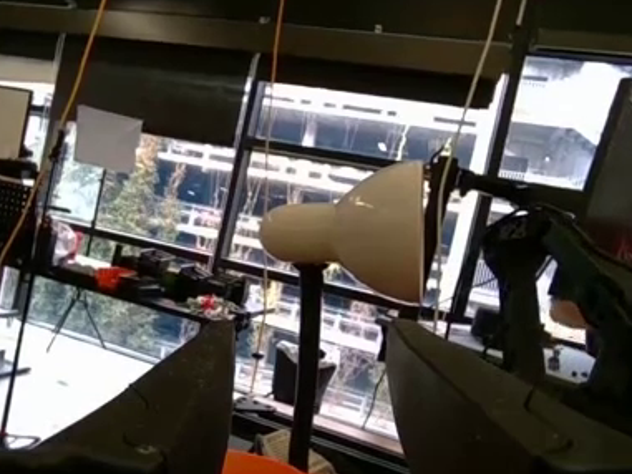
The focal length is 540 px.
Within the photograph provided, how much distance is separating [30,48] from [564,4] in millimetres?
3243

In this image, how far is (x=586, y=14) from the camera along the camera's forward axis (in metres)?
2.98

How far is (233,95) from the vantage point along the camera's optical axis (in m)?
3.30

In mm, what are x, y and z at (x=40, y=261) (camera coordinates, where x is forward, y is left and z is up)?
(2093, 1141, -98)

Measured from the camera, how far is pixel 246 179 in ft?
10.83

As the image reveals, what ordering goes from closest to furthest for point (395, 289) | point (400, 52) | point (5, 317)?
point (395, 289) < point (5, 317) < point (400, 52)

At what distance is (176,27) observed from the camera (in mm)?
3280

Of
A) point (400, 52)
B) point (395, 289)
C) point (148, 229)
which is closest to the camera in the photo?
point (395, 289)

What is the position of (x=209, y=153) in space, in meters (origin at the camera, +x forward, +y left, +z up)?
(3.338, 0.673, 0.526)

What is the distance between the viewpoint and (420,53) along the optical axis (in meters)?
3.04

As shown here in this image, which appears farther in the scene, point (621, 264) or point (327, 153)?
point (327, 153)

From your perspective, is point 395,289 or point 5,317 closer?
point 395,289

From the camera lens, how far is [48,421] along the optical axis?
228.8 cm

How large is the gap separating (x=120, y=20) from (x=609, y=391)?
3548mm

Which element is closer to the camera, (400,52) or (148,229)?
(400,52)

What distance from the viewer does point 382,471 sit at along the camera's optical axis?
70.2cm

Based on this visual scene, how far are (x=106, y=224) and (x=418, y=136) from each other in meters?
2.04

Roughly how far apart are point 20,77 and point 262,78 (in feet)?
5.60

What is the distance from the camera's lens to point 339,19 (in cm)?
311.9

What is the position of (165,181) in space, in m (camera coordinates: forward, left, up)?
(3.390, 0.979, 0.360)

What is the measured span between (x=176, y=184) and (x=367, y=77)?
4.371ft

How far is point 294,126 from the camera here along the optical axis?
3245 mm

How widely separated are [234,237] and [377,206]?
292.2cm
